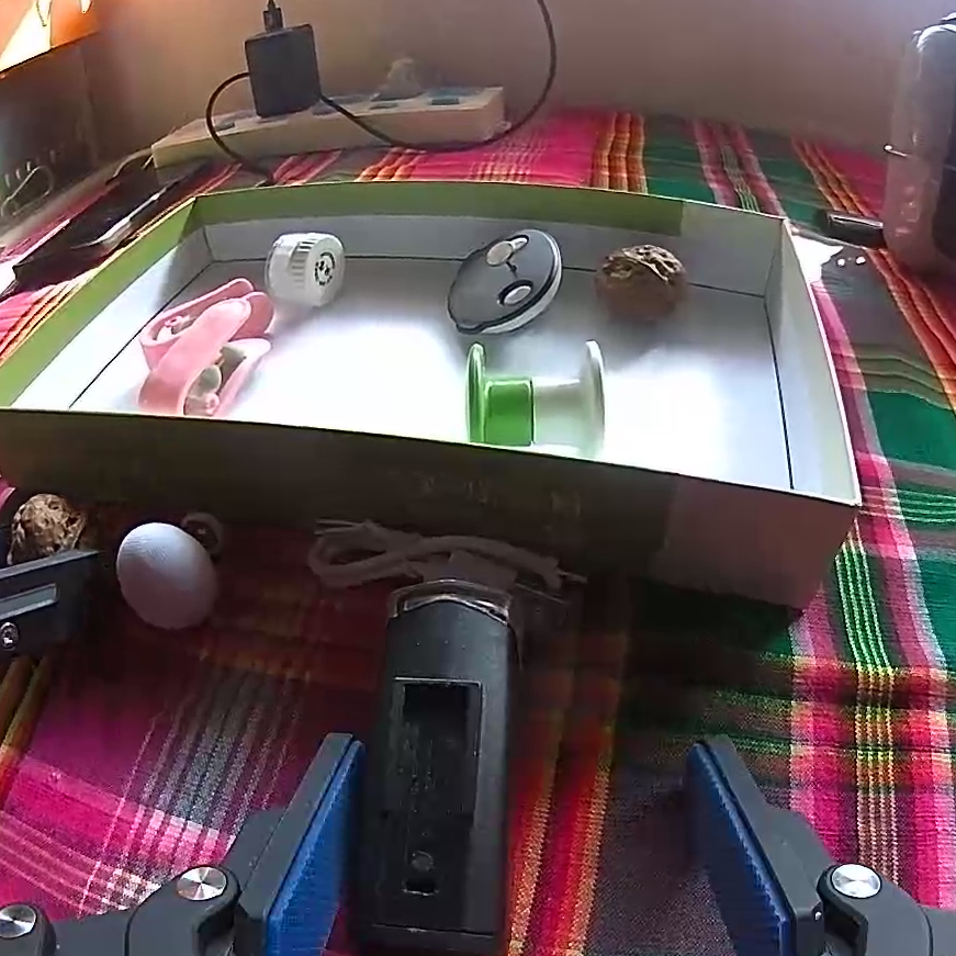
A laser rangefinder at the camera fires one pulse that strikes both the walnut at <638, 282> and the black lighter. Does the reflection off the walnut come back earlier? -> No
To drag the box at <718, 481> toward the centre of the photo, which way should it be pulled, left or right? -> Left
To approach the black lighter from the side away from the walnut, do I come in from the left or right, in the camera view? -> Left
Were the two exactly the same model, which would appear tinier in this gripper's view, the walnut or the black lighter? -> The walnut
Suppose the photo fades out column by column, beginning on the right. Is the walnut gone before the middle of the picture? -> Yes
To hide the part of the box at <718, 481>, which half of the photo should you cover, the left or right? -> Right
